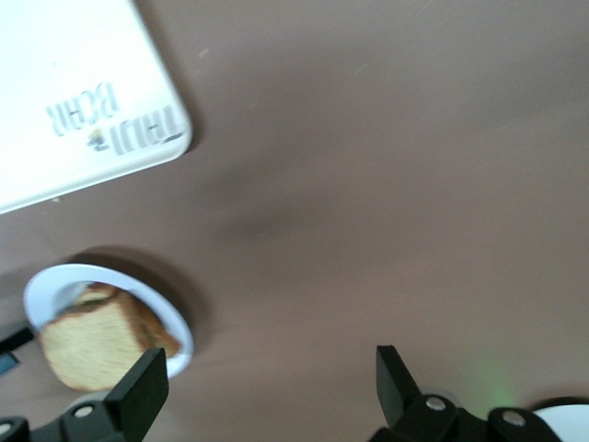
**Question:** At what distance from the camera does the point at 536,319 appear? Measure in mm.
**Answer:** approximately 411 mm

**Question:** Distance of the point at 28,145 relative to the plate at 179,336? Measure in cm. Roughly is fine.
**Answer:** approximately 27 cm

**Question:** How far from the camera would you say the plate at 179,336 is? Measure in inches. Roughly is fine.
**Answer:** approximately 18 in

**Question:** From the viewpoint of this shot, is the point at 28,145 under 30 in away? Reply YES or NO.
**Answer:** YES

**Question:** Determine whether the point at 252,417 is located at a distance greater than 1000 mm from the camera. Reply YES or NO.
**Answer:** NO

